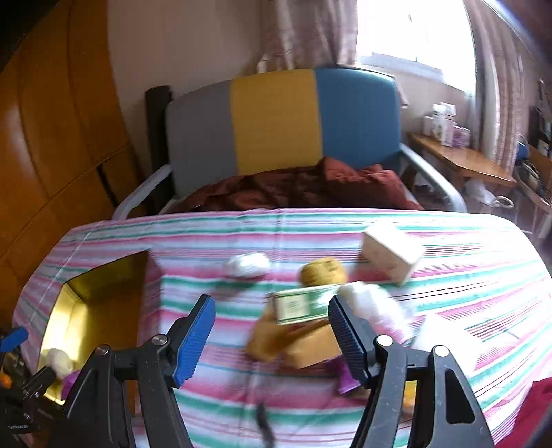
[request] Can you see a cream box?
[reply] yes
[request] How far apart, point to point, are pixel 377,339 and pixel 142,88? Measure in millimetres. Roughly is fine.
[reply] 1588 mm
[request] Judging by depth only, is pixel 227,216 nearer to the viewer than pixel 308,108?
[reply] yes
[request] In three-dimensional space, how far apart are pixel 268,126 and the white wad seen at 247,264? Measure in millimetres. Roughly is fine.
[reply] 735 mm
